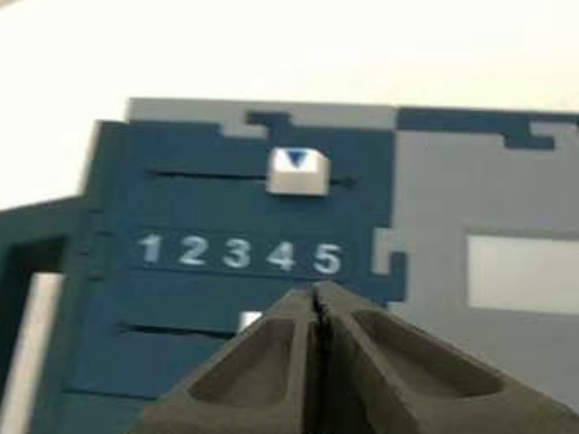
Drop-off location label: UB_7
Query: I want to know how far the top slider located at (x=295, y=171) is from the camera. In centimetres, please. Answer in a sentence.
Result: The depth is 24.1 centimeters.
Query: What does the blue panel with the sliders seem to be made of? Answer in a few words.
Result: Probably plastic
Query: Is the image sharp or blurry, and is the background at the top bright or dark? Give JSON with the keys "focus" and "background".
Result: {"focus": "blurry", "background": "bright"}
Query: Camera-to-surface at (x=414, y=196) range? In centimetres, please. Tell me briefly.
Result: 24.9 centimeters or so.
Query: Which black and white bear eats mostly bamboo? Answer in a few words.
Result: The giant panda
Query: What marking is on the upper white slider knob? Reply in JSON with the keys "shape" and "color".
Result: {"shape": "triangle", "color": "blue"}
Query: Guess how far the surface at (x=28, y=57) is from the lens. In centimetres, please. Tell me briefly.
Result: Roughly 39.6 centimeters.
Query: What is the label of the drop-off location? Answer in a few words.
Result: UB_7
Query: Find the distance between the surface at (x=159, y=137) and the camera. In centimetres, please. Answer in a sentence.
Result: The depth is 26.7 centimeters.
